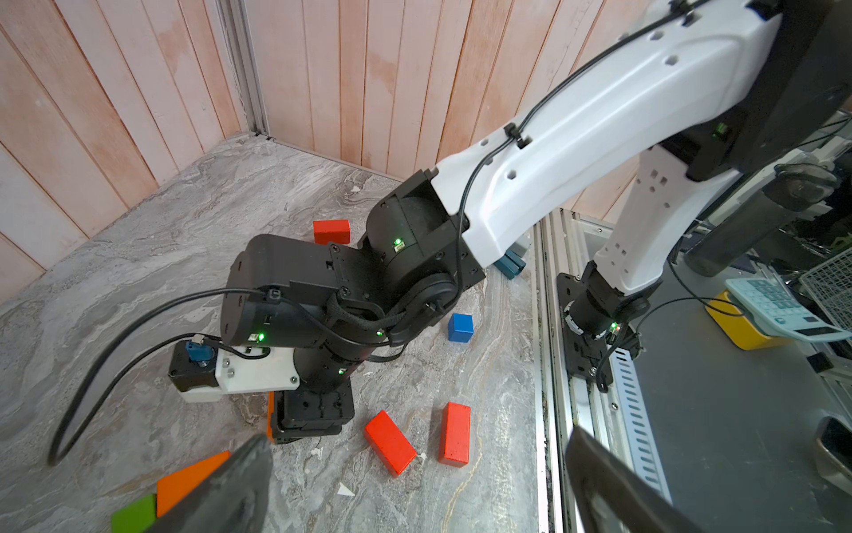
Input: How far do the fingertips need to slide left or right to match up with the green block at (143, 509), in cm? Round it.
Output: 24 left
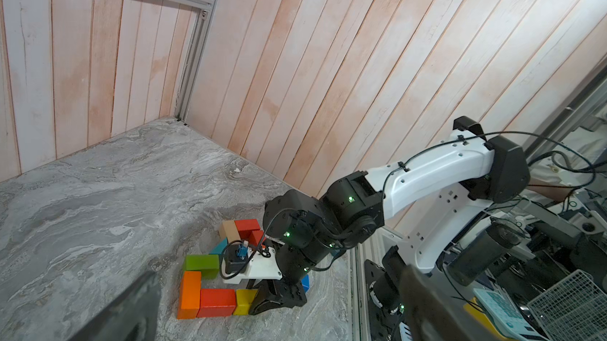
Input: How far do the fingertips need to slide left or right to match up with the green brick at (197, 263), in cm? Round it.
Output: 15 left
